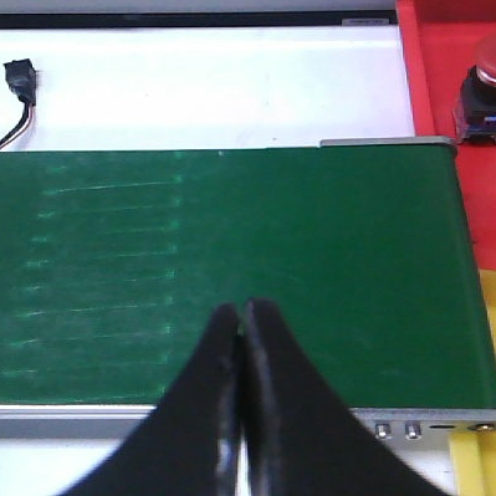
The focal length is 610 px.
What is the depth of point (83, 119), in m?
0.468
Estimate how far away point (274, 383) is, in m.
0.083
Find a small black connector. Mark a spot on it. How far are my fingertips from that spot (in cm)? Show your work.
Where the fingertips would meet: at (256, 351), depth ≈ 11.7 cm
Small black connector: at (19, 72), depth ≈ 47.9 cm
Forward = object depth - fingertip depth = 47.9 - 11.7 = 36.2 cm
Right of the fingertips ≈ -17.5 cm
Down from the fingertips ≈ -11.8 cm
Distance = √(forward² + right² + down²) = √(36.2² + (-17.5)² + (-11.8)²) = 41.9 cm
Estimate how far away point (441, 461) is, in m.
0.328
